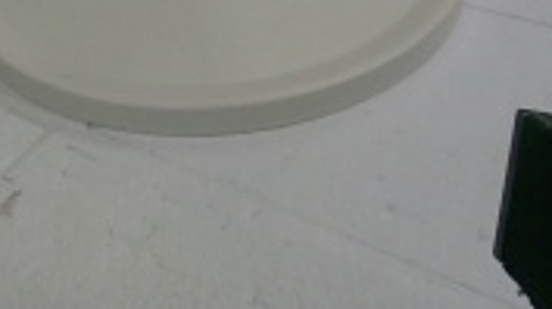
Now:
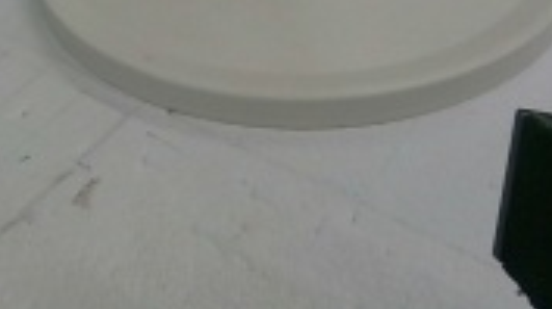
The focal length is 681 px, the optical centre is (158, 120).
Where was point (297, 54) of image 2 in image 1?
[205, 67]
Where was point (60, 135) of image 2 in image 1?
out of view
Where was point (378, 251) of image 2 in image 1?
[276, 242]
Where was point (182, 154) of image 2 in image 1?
[100, 164]
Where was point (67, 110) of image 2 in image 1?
out of view
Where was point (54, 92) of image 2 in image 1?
out of view
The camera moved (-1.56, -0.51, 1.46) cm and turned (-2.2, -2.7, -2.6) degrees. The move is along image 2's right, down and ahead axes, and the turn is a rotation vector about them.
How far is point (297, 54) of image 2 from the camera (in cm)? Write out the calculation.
Same point in image 1: (205, 67)
Lens distortion: small
Corrected for the turn = (205, 67) rotated by (2.2, 2.7, 2.6) degrees = (241, 43)
Parallax in x = 241 - 297 = -56 px
Pixels from centre = 241 - 158 = 83 px
Depth = (focal length * move right - pixels from centre * move ahead) / parallax = (681 * (-1.56) - 83 * 1.46) / (-56) = (-1062.36 - 121.18) / (-56) = -1183.54 / (-56) = 21.1 cm
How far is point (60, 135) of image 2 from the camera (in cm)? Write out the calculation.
Same point in image 1: out of view, so can't triangulate
Estimated depth: about 21.0 cm
